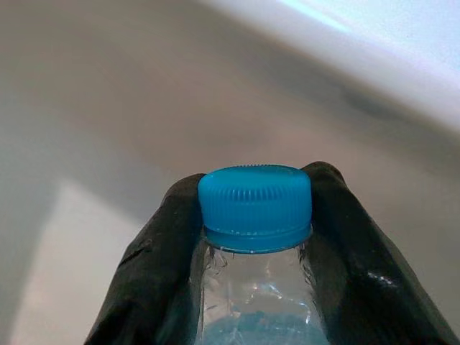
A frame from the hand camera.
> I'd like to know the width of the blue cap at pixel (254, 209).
~1.1 in
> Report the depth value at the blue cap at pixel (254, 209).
~2.8 in
